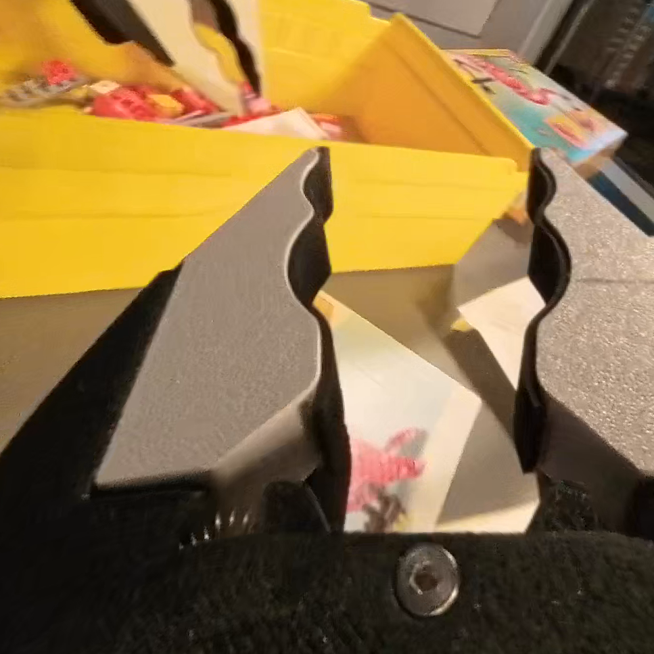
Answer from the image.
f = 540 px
Estimate the true distance between point x=153, y=180 and point x=63, y=28. (Unit: cm)
20.3 centimetres

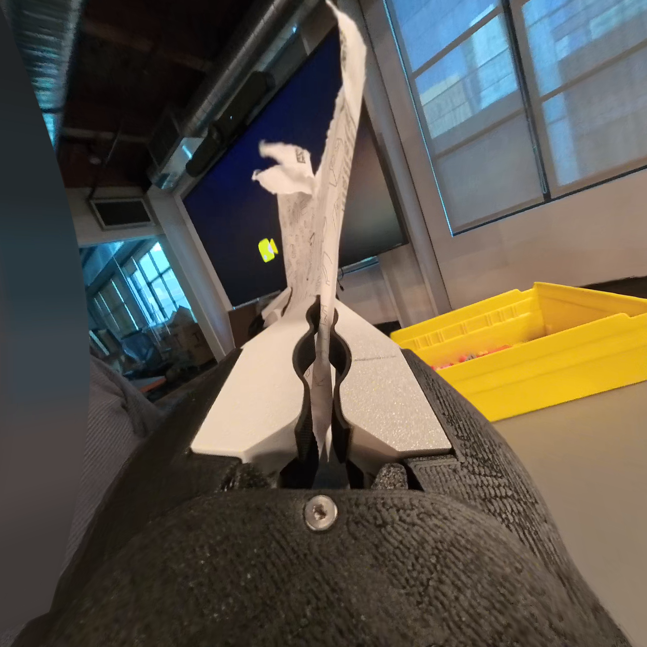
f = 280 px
Estimate the true distance between point x=399, y=13 and point x=403, y=451. (Unit: cm)
339.1 centimetres

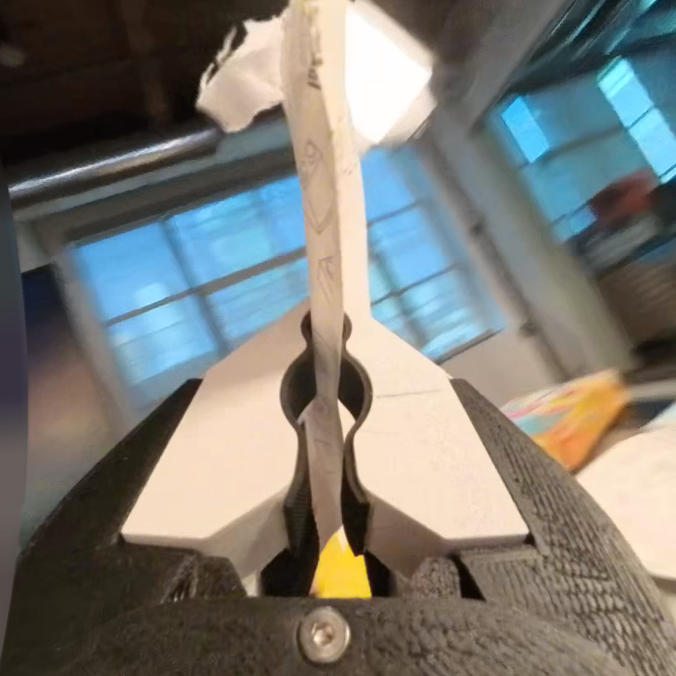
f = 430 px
Estimate the true distance between point x=281, y=64 and point x=623, y=379. (Unit: cm)
318.5 centimetres

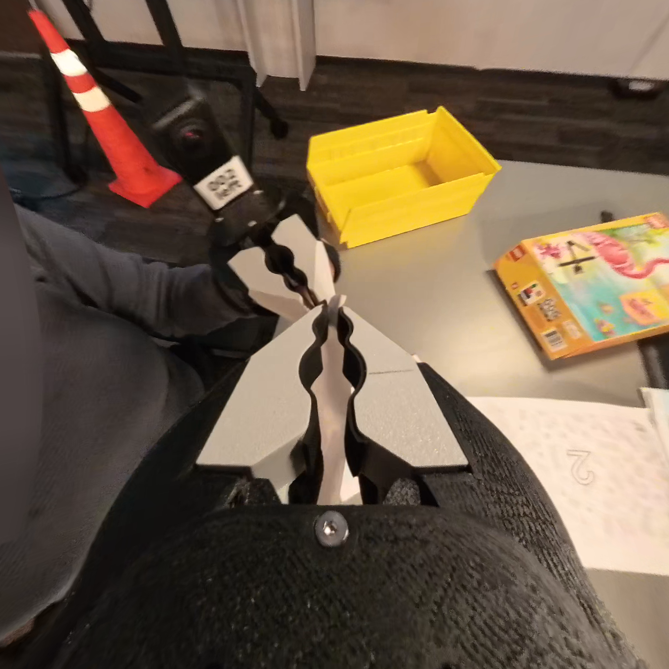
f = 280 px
Estimate the true distance between point x=585, y=165 and point x=400, y=105. (Unit: cm)
126.2 centimetres

